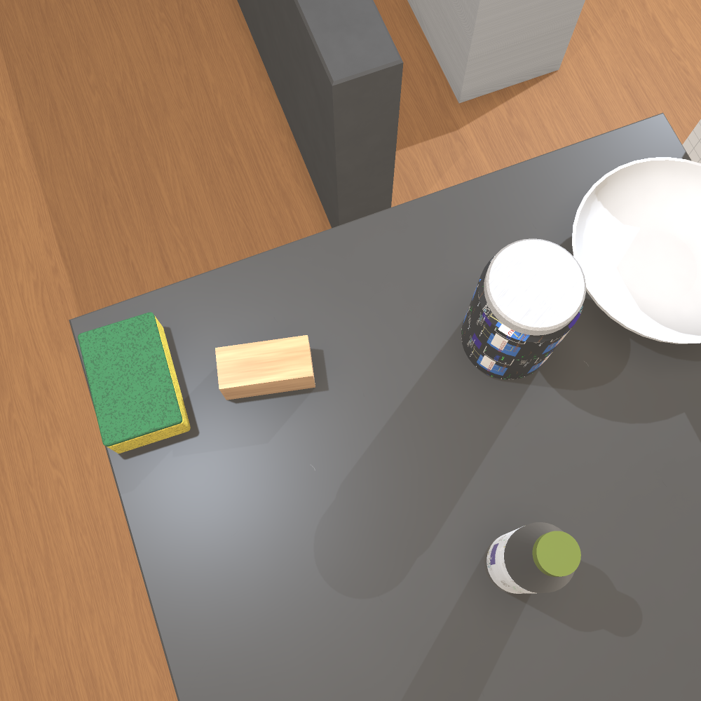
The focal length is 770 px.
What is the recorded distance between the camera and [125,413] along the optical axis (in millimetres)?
680

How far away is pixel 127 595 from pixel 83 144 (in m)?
1.006

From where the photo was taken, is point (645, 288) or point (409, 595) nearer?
point (409, 595)

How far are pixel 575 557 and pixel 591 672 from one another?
19.0 centimetres

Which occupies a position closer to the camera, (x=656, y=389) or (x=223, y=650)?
(x=223, y=650)

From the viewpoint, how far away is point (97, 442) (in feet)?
5.111

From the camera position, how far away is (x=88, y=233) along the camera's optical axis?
170.1 centimetres

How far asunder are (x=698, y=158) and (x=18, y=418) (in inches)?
52.27

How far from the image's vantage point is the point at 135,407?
2.234 ft

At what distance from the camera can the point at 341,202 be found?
1.487 meters

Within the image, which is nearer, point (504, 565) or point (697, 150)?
point (504, 565)

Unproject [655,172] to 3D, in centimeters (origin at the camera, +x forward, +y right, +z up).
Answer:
(75.5, 29.9, 17.5)

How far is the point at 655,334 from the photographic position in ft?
2.343

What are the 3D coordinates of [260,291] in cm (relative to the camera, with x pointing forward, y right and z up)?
(75.7, -8.9, 5.8)

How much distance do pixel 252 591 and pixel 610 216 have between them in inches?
19.52

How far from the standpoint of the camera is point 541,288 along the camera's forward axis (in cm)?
60.8

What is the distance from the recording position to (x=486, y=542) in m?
0.682
